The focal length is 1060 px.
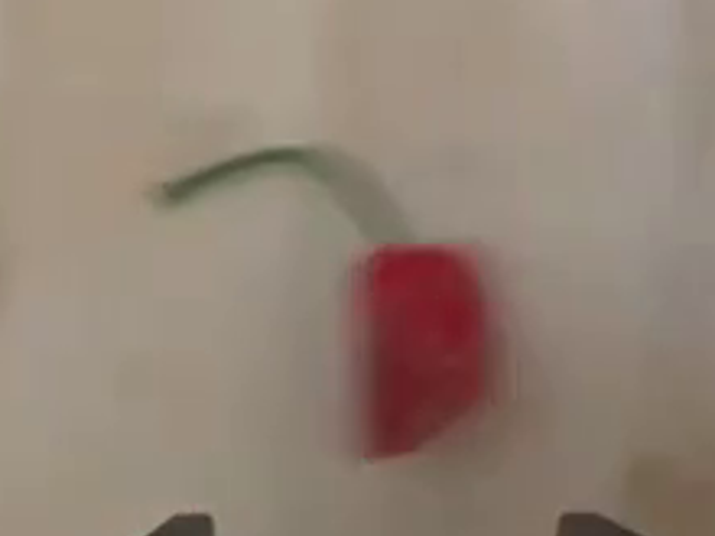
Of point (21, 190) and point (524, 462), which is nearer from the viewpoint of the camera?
point (524, 462)

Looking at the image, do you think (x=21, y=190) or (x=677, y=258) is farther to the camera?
(x=21, y=190)

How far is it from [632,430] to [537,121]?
0.041m

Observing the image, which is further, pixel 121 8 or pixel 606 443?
pixel 121 8

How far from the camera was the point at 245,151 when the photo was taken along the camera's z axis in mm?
150

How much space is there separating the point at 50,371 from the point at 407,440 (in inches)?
2.17

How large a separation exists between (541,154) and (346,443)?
0.045m

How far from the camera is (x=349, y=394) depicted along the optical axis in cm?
14.0

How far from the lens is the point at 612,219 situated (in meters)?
0.135

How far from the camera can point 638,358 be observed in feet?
0.432

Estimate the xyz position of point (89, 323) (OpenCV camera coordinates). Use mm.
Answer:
(-39, 8, 152)

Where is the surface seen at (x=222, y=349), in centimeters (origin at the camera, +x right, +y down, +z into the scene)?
(-1.9, 1.2, 14.6)

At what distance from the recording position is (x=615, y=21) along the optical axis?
140 millimetres

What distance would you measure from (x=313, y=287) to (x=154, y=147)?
0.107ft

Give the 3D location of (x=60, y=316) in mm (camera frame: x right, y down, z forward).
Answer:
(-44, 7, 154)

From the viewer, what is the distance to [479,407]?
135 mm

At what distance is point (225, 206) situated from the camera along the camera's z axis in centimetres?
15.0

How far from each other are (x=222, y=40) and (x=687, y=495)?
0.088m

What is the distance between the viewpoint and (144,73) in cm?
15.7

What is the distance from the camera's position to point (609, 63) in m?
0.139

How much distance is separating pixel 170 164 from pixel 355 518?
0.187ft
